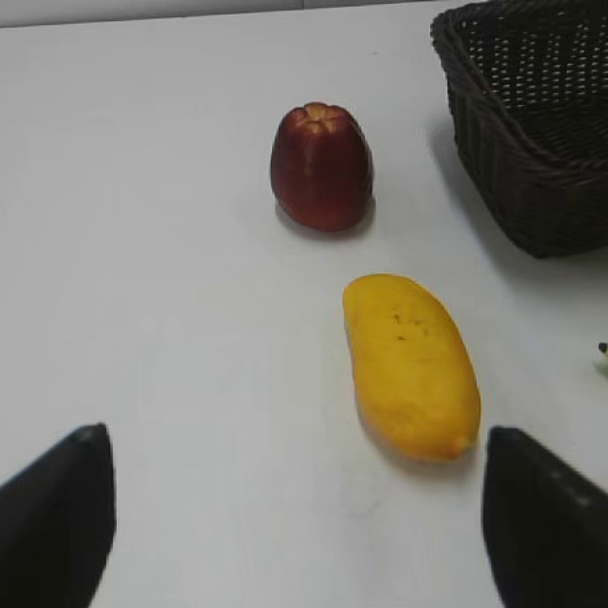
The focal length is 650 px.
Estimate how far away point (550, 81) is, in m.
0.55
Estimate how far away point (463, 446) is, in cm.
32.4
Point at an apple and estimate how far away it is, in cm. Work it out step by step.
Pixel: (321, 170)
Edge pixels: (321, 102), (321, 231)
Span in pixels = 231 - 102 = 129 px
Physical span ≈ 9.0 cm
Depth = focal length × physical span / span in pixels = 650 × 9.0 / 129 = 45.3 cm
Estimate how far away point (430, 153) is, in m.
0.54
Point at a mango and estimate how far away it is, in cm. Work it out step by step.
Pixel: (410, 365)
Edge pixels: (354, 376), (470, 359)
Span in pixels = √((470 - 354)² + (376 - 359)²) = 117 px
Physical span ≈ 6.3 cm
Depth = focal length × physical span / span in pixels = 650 × 6.3 / 117 = 35.0 cm
